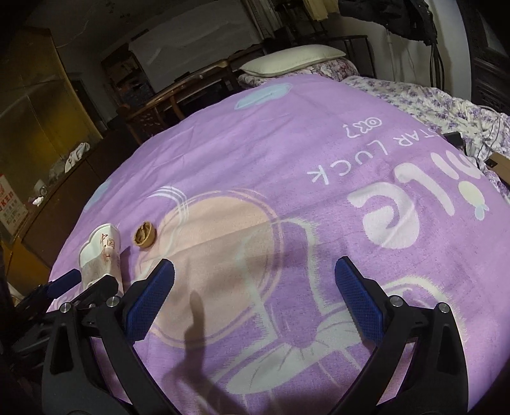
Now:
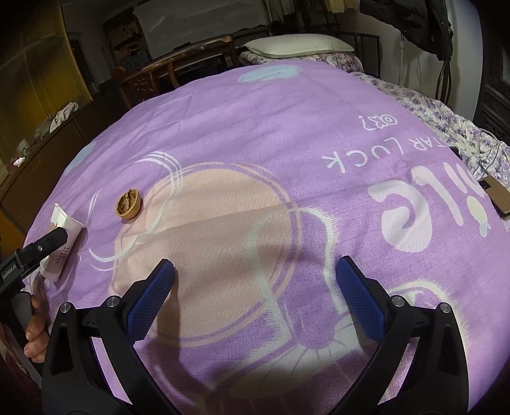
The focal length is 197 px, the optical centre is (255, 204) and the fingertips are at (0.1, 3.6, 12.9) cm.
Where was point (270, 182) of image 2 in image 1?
[260, 203]
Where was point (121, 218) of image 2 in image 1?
[139, 247]
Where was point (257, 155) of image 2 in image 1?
[249, 179]
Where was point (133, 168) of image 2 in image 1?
[146, 202]
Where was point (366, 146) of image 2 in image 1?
[350, 154]
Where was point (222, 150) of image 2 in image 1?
[219, 179]
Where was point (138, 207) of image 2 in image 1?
[152, 236]
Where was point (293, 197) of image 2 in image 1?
[279, 213]
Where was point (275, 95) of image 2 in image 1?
[267, 118]
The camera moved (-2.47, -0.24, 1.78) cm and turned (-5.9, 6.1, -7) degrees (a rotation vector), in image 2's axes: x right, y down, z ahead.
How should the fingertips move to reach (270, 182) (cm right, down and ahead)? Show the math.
Same point in image 1: (260, 203)
Lens distortion: small
Corrected for the turn = (260, 203) rotated by (5.9, -6.1, 7) degrees = (240, 182)
Disparity in x = 240 − 270 = -30 px
Pixels from centre = 240 − 255 = -15 px
Depth = (focal length × move right − pixels from centre × move ahead) ÷ disparity = (197 × (-2.47) − (-15) × 1.78) ÷ (-30) = (-486.59 − (-26.7)) ÷ (-30) = -459.89 ÷ (-30) = 15.3 cm
Right of the camera = (x − centre x) × depth ÷ focal length = (270 − 255) × 15.3 ÷ 197 = 1.2 cm
Down from the camera = (y − centre y) × depth ÷ focal length = (182 − 204) × 15.3 ÷ 197 = -1.7 cm
Offset = (right, down, depth) − fingertips = (1.2, -1.7, 15.3) − (0.1, 3.6, 12.9) = (1.1, -5.3, 2.4) cm
Would the fingertips close on that exact spot? no
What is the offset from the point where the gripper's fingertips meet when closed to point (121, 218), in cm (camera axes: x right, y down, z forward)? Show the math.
Same point in image 1: (139, 247)
Lens distortion: too large to triangulate
Depth by eye ≈ 16.5 cm
Right of the camera ≈ -13.6 cm
Down from the camera ≈ 1.5 cm
Offset = (right, down, depth) − fingertips = (-13.6, 1.5, 16.5) − (0.1, 3.6, 12.9) = (-13.7, -2.1, 3.6) cm
Would the fingertips close on that exact spot? no
